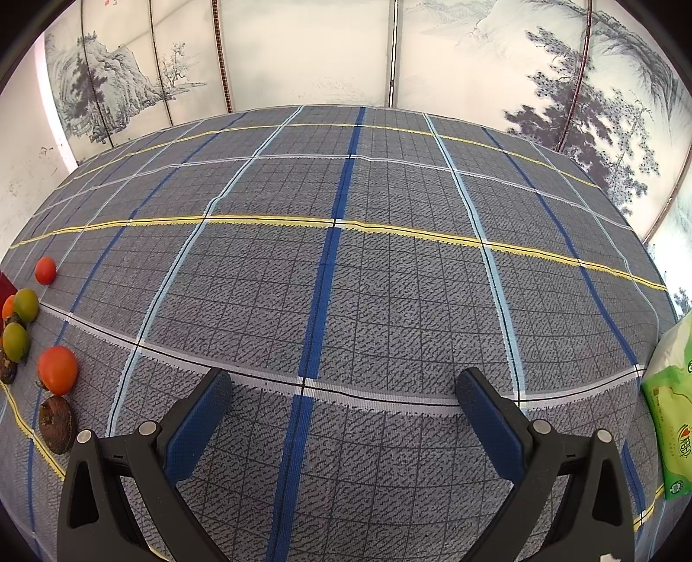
the spot at (363, 211) to the grey plaid tablecloth near (346, 268) dist ... 2.2 inches.
closest to lens, the grey plaid tablecloth near (346, 268) or the spot at (340, 216) ... The grey plaid tablecloth near (346, 268).
the spot at (364, 195) minus the spot at (201, 362) depth ... 3.1 inches.
the spot at (363, 211) depth from viewpoint ... 7.2 inches.
depth to the spot at (291, 396) ... 4.2 inches.
the spot at (344, 298) z distance from camera ... 5.5 inches.
camera depth of the spot at (305, 348) ... 4.8 inches.
